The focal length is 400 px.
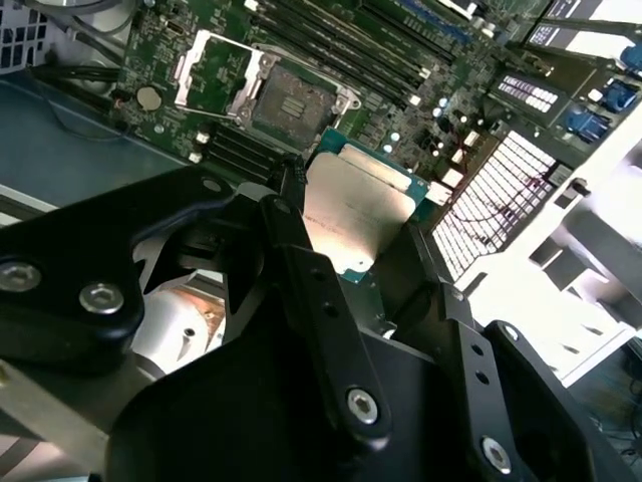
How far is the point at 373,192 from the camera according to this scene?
5.96 inches

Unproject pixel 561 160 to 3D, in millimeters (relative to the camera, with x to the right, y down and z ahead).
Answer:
(152, -49, 248)

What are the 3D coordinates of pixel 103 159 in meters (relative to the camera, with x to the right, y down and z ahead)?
(-0.173, -0.063, 0.315)

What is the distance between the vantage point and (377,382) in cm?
7.0

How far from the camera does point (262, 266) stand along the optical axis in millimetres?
104

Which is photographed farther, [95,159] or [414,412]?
[95,159]

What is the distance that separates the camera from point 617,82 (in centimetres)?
23.3

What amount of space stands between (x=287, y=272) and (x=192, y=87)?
307 millimetres

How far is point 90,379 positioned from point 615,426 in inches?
99.34

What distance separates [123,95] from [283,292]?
33.1 cm

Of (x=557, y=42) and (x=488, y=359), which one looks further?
(x=557, y=42)

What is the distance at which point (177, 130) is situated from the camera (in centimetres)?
36.1

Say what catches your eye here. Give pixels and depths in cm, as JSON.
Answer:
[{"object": "cpu", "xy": [356, 215], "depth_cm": 15.7}]

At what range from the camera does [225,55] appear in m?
0.328

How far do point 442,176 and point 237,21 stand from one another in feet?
0.708

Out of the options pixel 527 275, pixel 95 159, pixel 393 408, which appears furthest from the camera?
pixel 527 275

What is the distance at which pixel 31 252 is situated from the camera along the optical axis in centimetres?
6.6

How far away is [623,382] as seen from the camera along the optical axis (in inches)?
69.07
